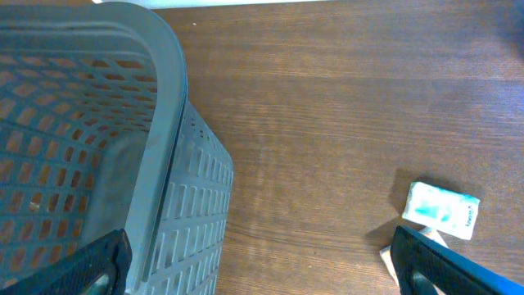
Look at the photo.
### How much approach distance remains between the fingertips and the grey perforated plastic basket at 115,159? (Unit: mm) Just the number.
326

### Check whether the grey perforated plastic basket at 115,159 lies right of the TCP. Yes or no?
no

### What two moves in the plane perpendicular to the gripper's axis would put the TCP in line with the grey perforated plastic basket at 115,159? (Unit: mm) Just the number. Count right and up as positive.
(-252, -144)

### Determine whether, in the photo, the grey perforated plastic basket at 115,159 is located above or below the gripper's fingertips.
above

